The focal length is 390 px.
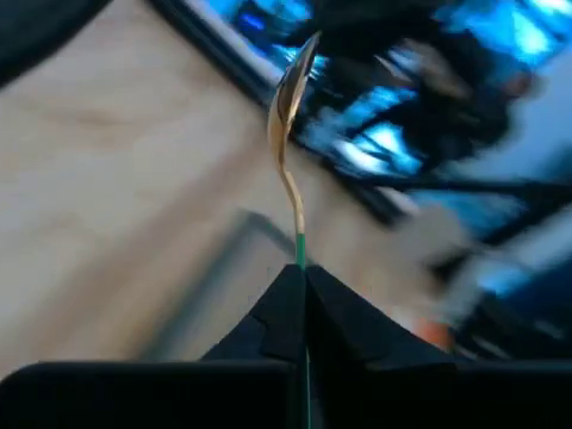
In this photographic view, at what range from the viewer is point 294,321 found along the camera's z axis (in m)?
0.072

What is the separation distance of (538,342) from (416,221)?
36.8 cm

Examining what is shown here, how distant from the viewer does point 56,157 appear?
340 mm

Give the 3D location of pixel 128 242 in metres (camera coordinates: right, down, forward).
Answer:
(-0.141, 0.025, 0.336)

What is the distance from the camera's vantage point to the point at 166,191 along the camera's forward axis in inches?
15.99

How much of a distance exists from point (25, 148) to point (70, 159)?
0.121 ft

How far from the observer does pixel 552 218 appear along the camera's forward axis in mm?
596

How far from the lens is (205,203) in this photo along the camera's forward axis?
17.10 inches

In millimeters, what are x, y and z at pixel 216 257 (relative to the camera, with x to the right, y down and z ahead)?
(-72, 45, 395)

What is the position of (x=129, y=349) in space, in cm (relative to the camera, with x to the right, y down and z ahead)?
(-11.7, 10.1, 28.1)

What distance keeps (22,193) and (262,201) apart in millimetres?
279

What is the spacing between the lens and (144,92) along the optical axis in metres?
0.487

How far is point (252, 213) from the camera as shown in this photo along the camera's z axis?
0.481 m

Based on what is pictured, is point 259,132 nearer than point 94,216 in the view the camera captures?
No

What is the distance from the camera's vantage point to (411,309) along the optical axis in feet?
1.957

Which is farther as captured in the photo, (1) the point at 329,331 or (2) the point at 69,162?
(2) the point at 69,162

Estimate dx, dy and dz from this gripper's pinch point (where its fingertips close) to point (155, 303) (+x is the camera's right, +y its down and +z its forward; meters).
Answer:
(-0.115, 0.055, 0.209)

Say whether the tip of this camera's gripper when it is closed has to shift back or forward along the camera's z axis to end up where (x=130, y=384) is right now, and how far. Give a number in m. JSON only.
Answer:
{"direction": "back", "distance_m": 0.075}

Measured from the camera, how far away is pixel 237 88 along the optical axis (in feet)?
2.196

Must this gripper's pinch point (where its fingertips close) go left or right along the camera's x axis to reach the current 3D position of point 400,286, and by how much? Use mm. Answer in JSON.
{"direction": "right", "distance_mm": 177}

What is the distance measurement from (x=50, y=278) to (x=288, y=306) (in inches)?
10.35

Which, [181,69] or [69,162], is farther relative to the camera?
[181,69]

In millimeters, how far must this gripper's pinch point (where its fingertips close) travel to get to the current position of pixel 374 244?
542

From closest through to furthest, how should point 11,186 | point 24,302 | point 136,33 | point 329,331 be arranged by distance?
point 329,331 < point 24,302 < point 11,186 < point 136,33

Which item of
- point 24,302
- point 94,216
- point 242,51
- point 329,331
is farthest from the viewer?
point 242,51

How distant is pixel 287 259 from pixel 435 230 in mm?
229

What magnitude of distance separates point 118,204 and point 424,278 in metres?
0.543
